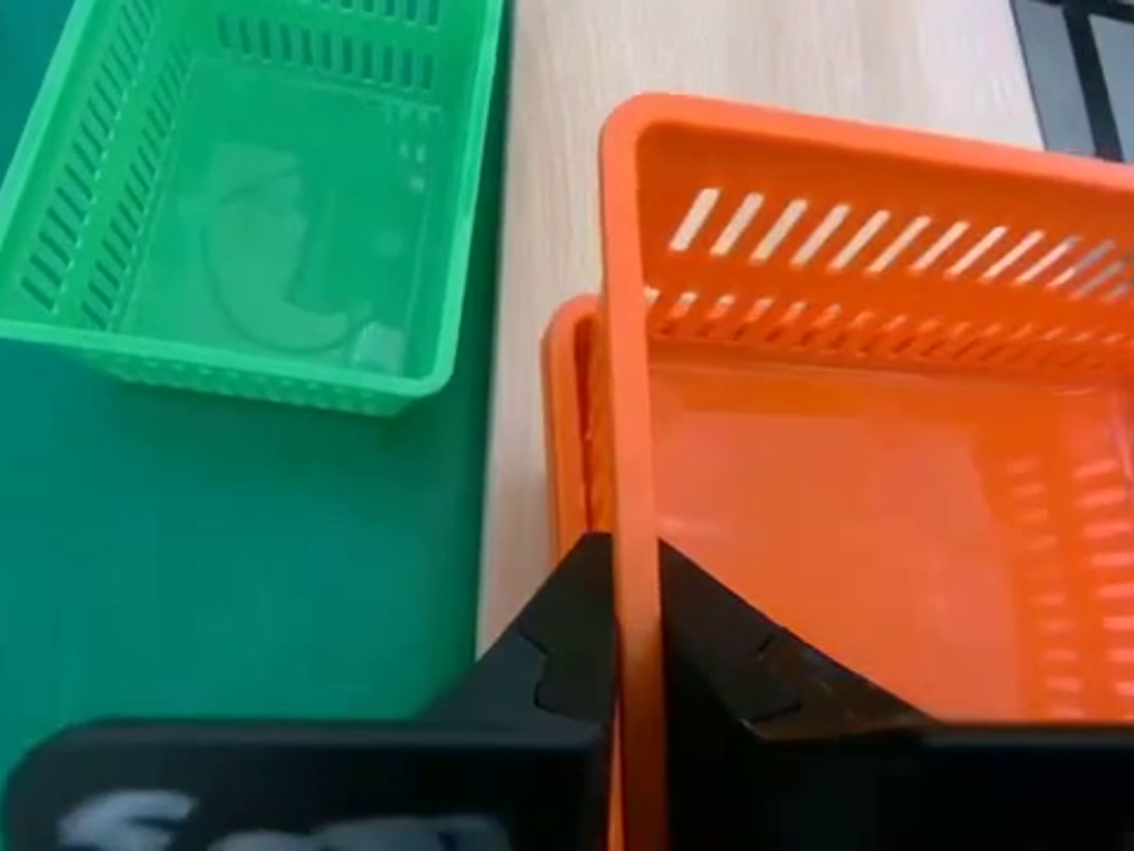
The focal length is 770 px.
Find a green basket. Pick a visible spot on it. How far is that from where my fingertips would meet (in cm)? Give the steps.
Where the fingertips would meet: at (614, 561), depth ≈ 10.9 cm
Green basket: at (223, 249), depth ≈ 24.9 cm
Ahead = object depth − fingertip depth = 24.9 − 10.9 = 14.0 cm
Right of the fingertips ≈ -11.4 cm
Down from the fingertips ≈ -7.8 cm
Straight-line distance = √(ahead² + right² + down²) = √(14.0² + (-11.4)² + (-7.8)²) = 19.7 cm
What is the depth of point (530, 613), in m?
0.078
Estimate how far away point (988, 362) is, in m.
0.172
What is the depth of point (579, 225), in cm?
22.0
